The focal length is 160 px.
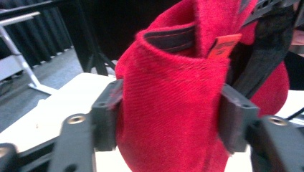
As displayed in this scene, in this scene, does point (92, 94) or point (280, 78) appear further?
point (92, 94)

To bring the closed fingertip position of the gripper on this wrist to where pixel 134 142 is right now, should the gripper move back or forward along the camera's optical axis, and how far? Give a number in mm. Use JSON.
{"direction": "back", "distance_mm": 25}

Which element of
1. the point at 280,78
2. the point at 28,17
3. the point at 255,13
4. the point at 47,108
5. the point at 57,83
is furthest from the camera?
the point at 57,83

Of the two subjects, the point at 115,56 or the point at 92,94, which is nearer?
the point at 92,94

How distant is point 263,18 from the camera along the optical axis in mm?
140

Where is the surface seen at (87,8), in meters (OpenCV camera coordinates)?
(-0.546, -0.664, 1.314)

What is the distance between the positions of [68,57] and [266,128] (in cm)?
249.4

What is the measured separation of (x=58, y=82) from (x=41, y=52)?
2.298ft

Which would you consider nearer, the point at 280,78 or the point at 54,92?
the point at 280,78

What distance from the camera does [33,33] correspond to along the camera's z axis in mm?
1898

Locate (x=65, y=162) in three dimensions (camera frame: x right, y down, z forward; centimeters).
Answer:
(-2.7, 2.4, 4.8)

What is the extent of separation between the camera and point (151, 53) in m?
0.080

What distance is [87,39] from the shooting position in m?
1.419

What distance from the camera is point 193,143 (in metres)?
0.109

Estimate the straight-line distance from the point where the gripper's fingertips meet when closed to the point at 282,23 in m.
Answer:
0.127

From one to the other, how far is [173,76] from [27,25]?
7.897ft

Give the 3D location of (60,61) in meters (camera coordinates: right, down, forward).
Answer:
(-1.252, -0.330, 2.102)

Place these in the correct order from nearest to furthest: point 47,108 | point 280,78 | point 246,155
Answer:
point 280,78 → point 246,155 → point 47,108

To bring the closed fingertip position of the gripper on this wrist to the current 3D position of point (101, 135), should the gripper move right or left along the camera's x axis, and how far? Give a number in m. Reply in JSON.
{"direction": "left", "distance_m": 0.034}

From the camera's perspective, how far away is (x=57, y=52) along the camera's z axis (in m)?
2.254

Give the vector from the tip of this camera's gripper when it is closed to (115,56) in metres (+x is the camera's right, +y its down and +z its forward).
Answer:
(-0.383, -0.309, 1.490)

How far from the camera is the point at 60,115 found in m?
0.451

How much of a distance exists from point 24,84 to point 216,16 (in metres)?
2.183

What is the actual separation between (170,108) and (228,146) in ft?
0.122

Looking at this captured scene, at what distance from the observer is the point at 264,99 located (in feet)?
0.615

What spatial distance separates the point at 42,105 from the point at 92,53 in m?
1.088

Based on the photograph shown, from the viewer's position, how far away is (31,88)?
1646 mm
